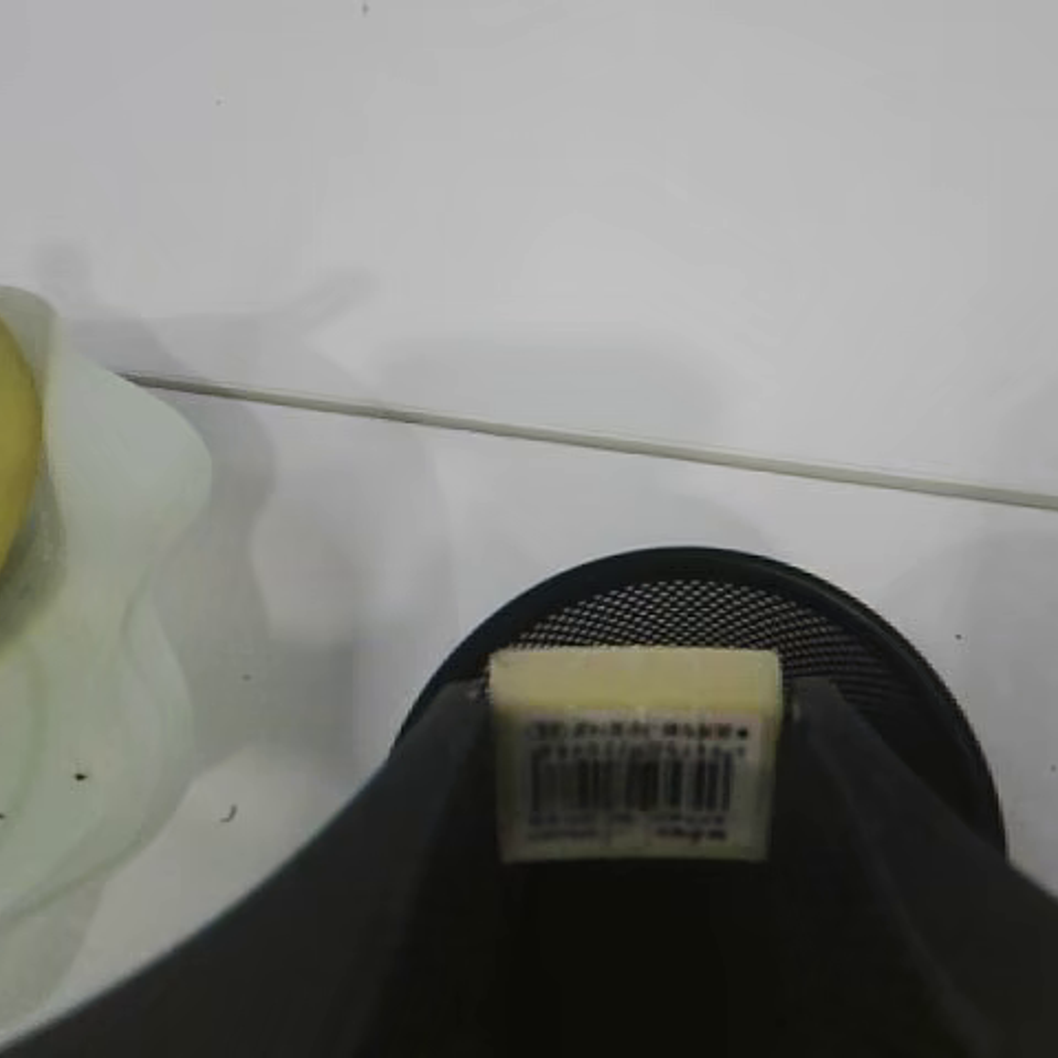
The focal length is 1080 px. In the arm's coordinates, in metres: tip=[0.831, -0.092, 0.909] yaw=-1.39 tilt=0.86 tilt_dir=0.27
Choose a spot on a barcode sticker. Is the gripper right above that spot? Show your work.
Barcode sticker: at (618, 783)
Spot straight below the gripper: (628, 712)
Error right in the image ~ 0.000 m
Error up in the image ~ -0.008 m
Image right, in the arm's axes = (cos(yaw), sin(yaw)) = (cos(-1.39), sin(-1.39)) = (0.180, -0.984)
Image up, in the arm's axes = (-sin(yaw), cos(yaw)) = (0.984, 0.180)
Move = error right * image right + error up * image up = 0.000 * (0.180, -0.984) + (-0.008) * (0.984, 0.180) = (-0.008, -0.001) m
New position = tip + move = (0.831, -0.092) + (-0.008, -0.001) = (0.823, -0.093) m
Distance to move = sqrt((-0.008)**2 + (-0.001)**2) = 0.008 m
Lined up (within 0.02 m)? 0.008 < 0.02, so yes
